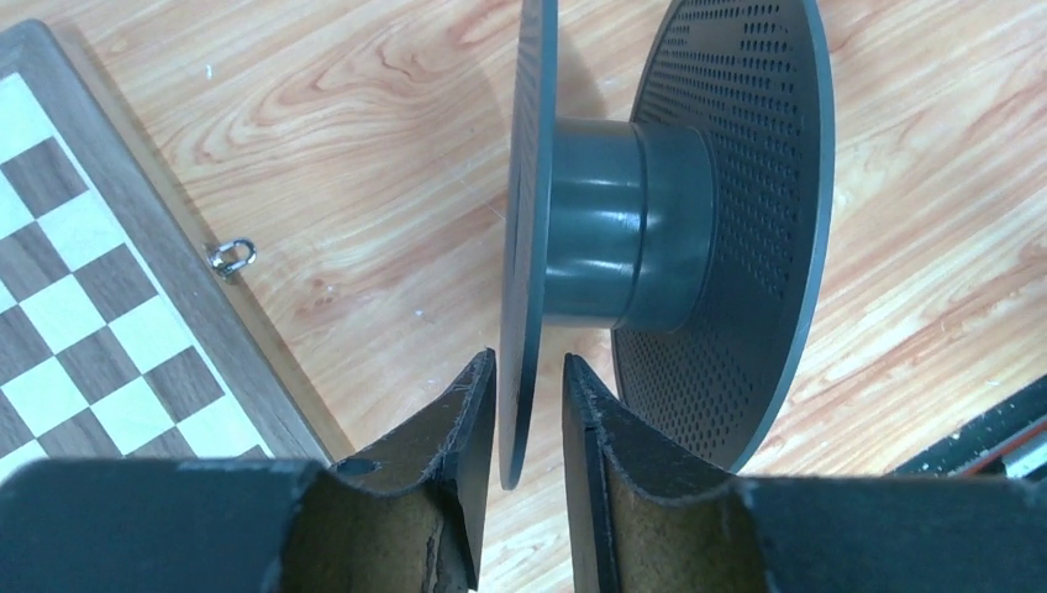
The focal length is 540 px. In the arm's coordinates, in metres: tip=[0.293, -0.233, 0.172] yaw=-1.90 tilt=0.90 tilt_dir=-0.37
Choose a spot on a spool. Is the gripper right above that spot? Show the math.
Spool: pixel (667, 215)
Going straight down, the gripper lands at: (528, 363)
Error right in the picture: about 0.049 m
Error up in the picture: about 0.047 m
Picture right, in the arm's axes = (cos(yaw), sin(yaw)) = (cos(-1.90), sin(-1.90)) = (-0.323, -0.946)
Picture up, in the arm's axes = (-sin(yaw), cos(yaw)) = (0.946, -0.323)
Move = error right * picture right + error up * picture up = 0.049 * (-0.323, -0.946) + 0.047 * (0.946, -0.323) = (0.029, -0.062) m
Goal = tip + move = (0.293, -0.233) + (0.029, -0.062) = (0.322, -0.295) m
Distance to move = sqrt(0.029^2 + (-0.062)^2) = 0.068 m
Lined up (within 0.02 m)? 0.068 >= 0.02, so no
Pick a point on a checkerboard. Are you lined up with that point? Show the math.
Checkerboard: pixel (114, 389)
Going straight down, the gripper lands at: (528, 363)
Error right in the picture: about -0.204 m
Error up in the picture: about -0.030 m
Picture right, in the arm's axes = (cos(yaw), sin(yaw)) = (cos(-1.90), sin(-1.90)) = (-0.323, -0.946)
Picture up, in the arm's axes = (-sin(yaw), cos(yaw)) = (0.946, -0.323)
Move = error right * picture right + error up * picture up = -0.204 * (-0.323, -0.946) + (-0.030) * (0.946, -0.323) = (0.038, 0.203) m
Goal = tip + move = (0.293, -0.233) + (0.038, 0.203) = (0.331, -0.030) m
Distance to move = sqrt(0.038^2 + 0.203^2) = 0.207 m
Lined up (within 0.02 m)? 0.207 >= 0.02, so no
